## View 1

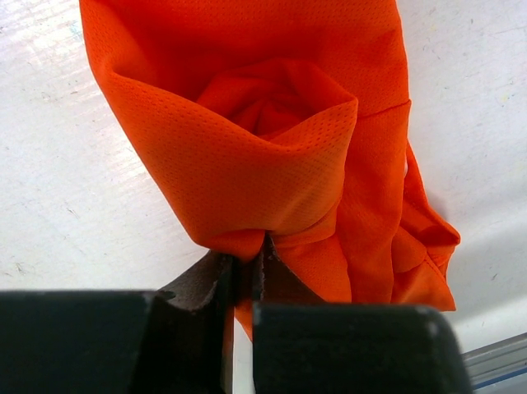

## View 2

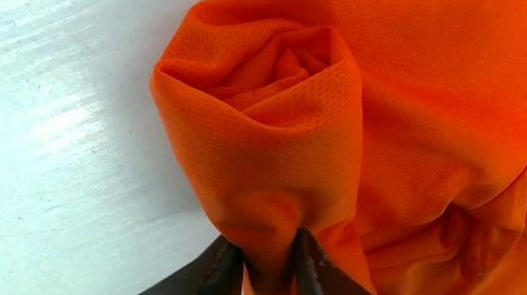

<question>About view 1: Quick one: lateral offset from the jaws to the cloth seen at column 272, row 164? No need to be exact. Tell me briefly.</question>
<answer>Probably 9mm right.</answer>
